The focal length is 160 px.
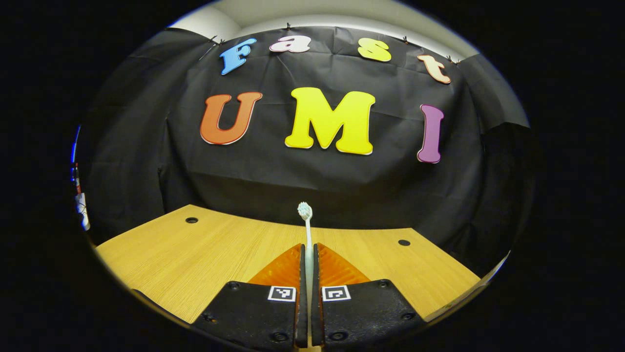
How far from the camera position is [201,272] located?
22.0 centimetres

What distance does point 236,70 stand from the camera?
52.9cm

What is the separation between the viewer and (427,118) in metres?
0.494

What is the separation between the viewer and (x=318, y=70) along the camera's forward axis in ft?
1.760

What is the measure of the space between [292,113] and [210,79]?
20.86 inches

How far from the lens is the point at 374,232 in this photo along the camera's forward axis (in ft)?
1.768

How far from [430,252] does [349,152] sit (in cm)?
51.6

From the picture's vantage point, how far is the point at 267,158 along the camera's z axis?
57.1cm

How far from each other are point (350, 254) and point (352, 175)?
0.324 m

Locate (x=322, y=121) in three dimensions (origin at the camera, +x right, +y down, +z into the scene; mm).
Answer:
(45, -252, 559)

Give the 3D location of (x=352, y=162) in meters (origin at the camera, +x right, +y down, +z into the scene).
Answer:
(0.158, -0.075, 0.573)

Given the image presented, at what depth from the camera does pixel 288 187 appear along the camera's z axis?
0.575 metres

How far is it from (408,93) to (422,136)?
0.261 metres

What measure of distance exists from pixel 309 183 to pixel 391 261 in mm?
412

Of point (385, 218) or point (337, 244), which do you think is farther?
point (385, 218)

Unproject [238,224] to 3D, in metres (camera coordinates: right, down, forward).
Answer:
(-0.263, 0.185, 0.500)

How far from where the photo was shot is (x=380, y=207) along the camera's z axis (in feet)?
1.980

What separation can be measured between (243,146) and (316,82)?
0.430 meters

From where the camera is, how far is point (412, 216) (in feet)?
1.938
